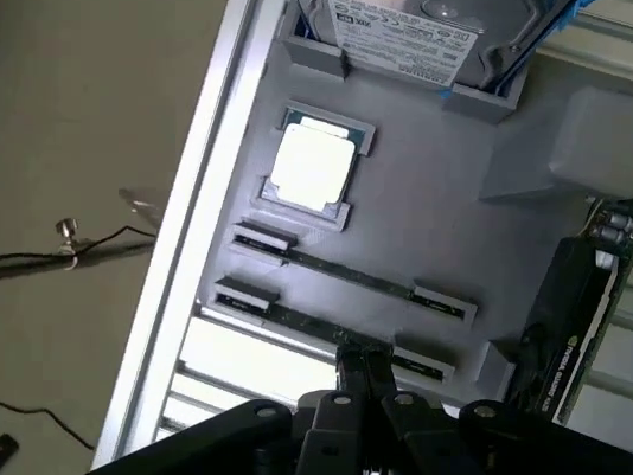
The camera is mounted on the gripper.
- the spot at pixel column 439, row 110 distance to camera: 26.7 cm
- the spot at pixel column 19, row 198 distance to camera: 121.4 cm
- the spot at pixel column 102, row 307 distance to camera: 118.4 cm
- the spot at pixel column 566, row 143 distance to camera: 13.4 cm
